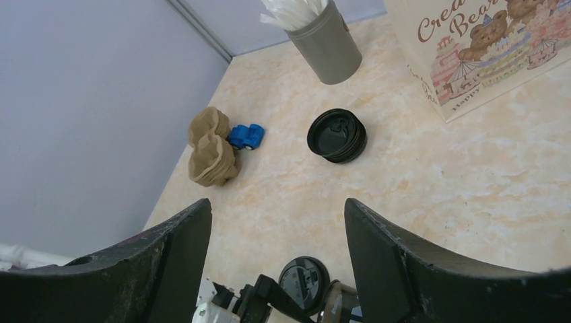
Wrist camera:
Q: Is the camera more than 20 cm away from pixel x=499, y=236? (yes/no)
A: Yes
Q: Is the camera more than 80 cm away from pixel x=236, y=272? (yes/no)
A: No
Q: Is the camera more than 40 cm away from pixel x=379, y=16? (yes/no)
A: Yes
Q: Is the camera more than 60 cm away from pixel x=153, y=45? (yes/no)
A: Yes
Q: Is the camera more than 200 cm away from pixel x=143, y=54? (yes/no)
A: No
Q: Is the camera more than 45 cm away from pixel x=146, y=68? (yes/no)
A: Yes
